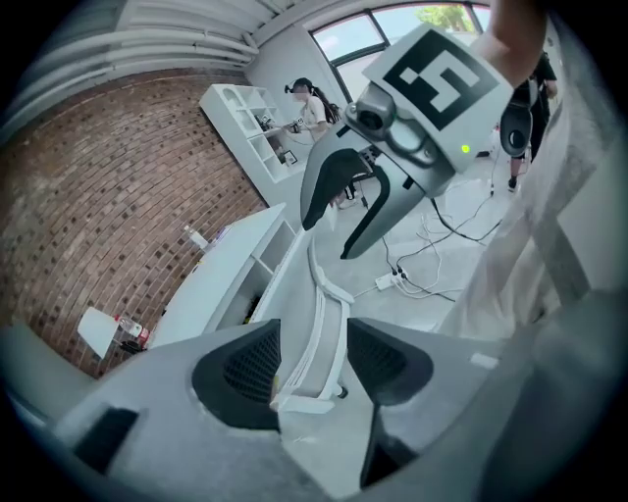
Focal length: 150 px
depth at point x=295, y=112	69.2 in.
farther item, point x=355, y=261 vs point x=270, y=303	Point x=355, y=261.
camera range to point x=353, y=309	37.4 in.
nearer item, point x=387, y=309 vs point x=287, y=249	Point x=387, y=309.
point x=387, y=309 to point x=355, y=261 dist	19.6 in.
real distance point x=287, y=249 to point x=270, y=303	35.4 in.
point x=295, y=112 distance from point x=214, y=189	69.0 in.
depth to point x=214, y=189	44.6 in.
